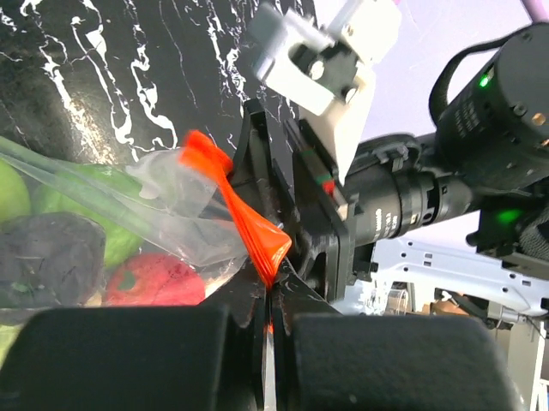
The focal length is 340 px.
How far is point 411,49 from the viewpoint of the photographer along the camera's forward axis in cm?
58.9

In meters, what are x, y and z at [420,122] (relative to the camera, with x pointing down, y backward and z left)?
(-0.171, -0.654, -0.285)

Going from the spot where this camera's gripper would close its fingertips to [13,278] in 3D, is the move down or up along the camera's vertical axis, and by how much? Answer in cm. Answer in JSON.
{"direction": "down", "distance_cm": 2.4}

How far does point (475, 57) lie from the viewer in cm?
54.3

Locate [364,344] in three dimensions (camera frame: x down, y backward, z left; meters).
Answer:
(0.013, -0.031, -0.008)

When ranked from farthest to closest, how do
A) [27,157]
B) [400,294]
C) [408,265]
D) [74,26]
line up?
[400,294], [408,265], [74,26], [27,157]

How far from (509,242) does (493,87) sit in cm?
10.4

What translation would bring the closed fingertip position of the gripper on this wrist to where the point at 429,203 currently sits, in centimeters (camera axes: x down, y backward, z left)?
(-2.2, -4.6, -9.2)

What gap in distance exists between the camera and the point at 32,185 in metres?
0.222

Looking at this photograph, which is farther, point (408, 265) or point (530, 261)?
point (408, 265)

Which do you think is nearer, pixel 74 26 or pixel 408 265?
pixel 74 26

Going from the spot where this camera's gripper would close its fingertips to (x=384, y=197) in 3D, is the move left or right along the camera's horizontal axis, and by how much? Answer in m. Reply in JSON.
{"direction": "right", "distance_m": 0.062}

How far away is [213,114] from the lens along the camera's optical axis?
0.395m

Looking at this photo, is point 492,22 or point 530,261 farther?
point 492,22

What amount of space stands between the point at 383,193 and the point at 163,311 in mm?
169

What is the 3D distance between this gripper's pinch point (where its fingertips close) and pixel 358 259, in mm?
325

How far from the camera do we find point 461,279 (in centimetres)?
40.9

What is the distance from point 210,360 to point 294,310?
48 mm

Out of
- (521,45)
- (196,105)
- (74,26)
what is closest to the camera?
(521,45)

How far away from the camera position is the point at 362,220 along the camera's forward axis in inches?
7.28

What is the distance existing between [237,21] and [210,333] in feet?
1.506

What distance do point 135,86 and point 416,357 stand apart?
0.339 metres

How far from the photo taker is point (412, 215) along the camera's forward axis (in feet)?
0.627

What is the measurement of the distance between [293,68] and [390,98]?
595 mm

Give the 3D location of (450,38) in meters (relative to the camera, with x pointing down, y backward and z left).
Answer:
(-0.286, -0.553, -0.293)

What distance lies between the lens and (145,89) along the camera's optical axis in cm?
31.9

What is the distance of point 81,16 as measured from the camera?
0.875 feet
